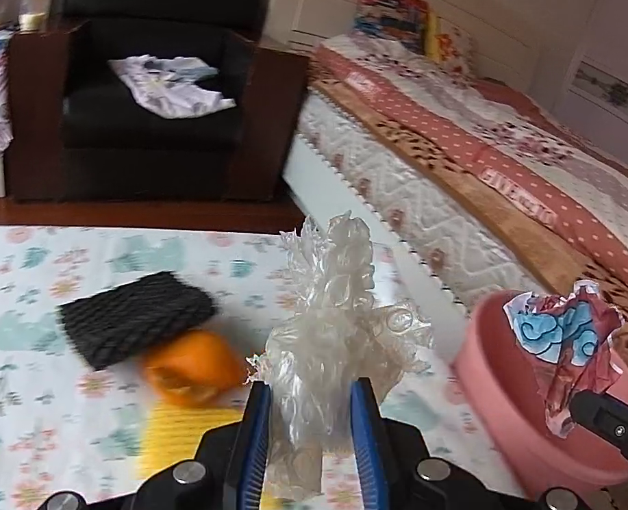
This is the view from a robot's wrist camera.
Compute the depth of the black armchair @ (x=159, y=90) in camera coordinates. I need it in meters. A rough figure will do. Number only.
1.11
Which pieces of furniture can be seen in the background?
An armchair and a bed
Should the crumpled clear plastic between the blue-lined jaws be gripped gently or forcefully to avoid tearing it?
Gently
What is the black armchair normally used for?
Sitting on
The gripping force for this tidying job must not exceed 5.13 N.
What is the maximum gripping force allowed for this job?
5.13 N
